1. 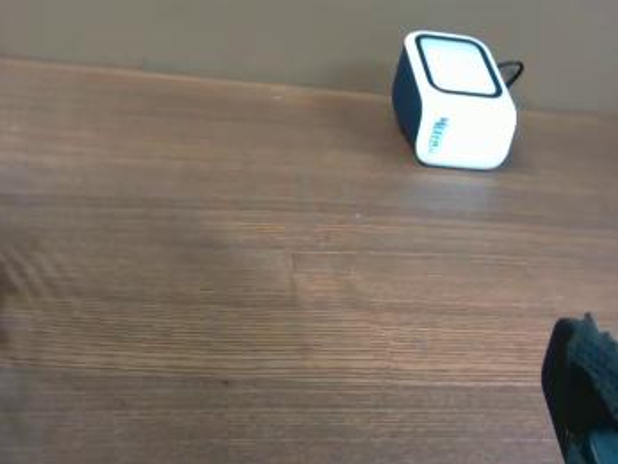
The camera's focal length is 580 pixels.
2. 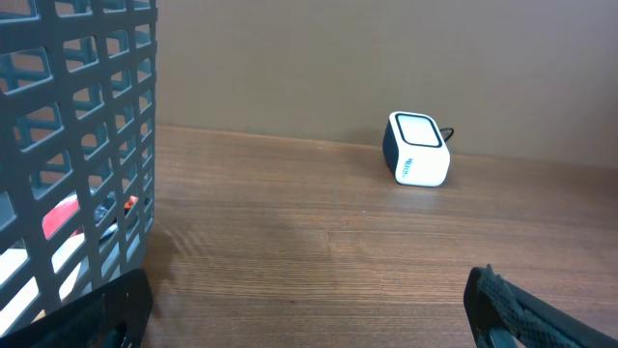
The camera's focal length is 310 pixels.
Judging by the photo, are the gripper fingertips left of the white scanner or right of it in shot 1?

left

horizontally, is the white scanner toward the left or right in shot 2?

right

